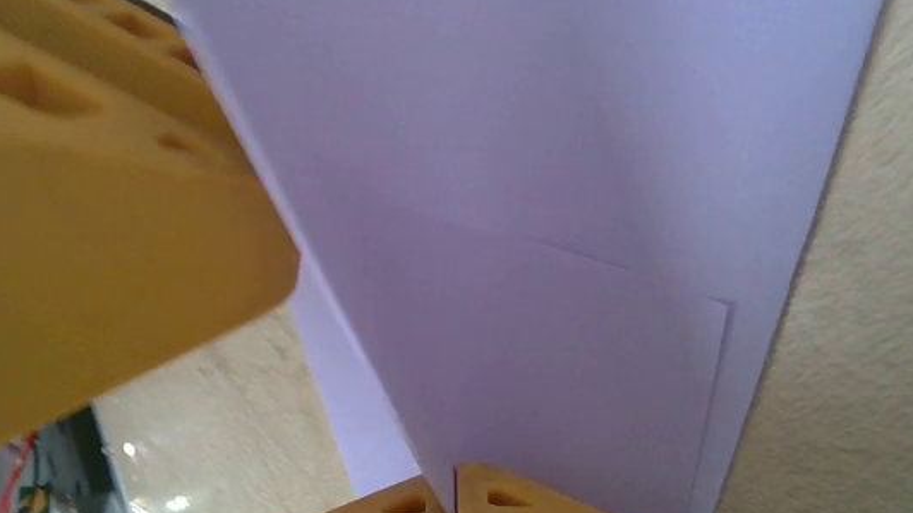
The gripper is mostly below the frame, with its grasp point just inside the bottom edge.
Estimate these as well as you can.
Question: How far to the side of the end effector does the paper at (591, 54) lie, in centimetres?
Answer: Right by 1.7 cm

Question: The paper at (591, 54): how far in front of the fingers, along the direction the hand points, in centimetres?
Answer: 2.4 cm

